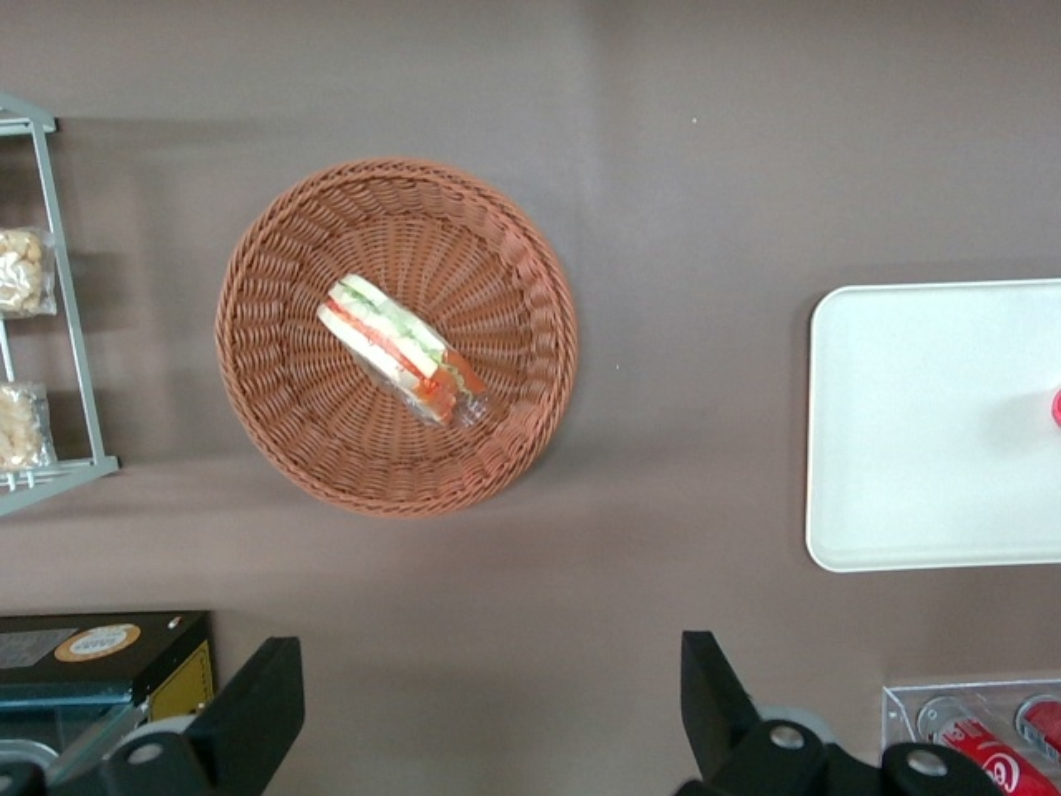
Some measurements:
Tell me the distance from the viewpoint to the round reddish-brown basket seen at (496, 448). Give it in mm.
564mm
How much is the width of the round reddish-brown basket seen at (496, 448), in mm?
295mm
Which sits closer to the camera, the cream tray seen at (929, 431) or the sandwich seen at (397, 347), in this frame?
the sandwich
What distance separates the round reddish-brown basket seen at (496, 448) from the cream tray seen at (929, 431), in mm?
398mm
